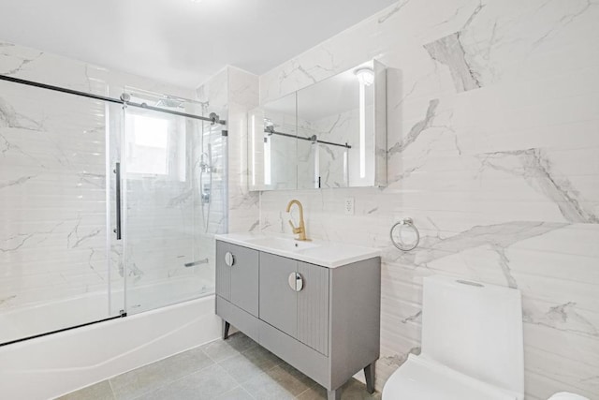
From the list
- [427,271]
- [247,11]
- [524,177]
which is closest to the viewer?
[524,177]

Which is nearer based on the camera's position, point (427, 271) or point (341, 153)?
point (427, 271)

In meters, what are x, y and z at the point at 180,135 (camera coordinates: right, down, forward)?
(-1.05, -0.57, 2.49)

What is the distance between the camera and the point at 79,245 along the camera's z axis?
252 cm

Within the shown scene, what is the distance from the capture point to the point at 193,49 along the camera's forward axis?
227 cm

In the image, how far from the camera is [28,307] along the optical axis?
2.25 m

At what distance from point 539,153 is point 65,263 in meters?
3.36

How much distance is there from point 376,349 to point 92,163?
9.14ft

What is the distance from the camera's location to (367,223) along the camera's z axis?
1824 millimetres

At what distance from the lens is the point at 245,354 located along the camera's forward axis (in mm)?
2154

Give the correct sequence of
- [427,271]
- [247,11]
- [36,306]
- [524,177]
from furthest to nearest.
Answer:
[36,306], [247,11], [427,271], [524,177]

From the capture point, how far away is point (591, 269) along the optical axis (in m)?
1.08

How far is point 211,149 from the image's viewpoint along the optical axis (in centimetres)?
265

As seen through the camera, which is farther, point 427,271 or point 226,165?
point 226,165

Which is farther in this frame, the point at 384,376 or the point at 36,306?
the point at 36,306

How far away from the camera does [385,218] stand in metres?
1.73

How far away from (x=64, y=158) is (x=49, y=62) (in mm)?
797

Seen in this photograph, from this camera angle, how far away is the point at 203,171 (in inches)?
104

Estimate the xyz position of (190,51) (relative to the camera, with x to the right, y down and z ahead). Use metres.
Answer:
(-0.89, -1.20, 2.31)

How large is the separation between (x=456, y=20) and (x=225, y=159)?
77.2 inches

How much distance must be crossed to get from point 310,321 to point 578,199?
4.29 ft

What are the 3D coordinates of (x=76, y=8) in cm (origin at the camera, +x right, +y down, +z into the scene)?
(-140, -119, 178)

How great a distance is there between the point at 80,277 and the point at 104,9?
2140 mm
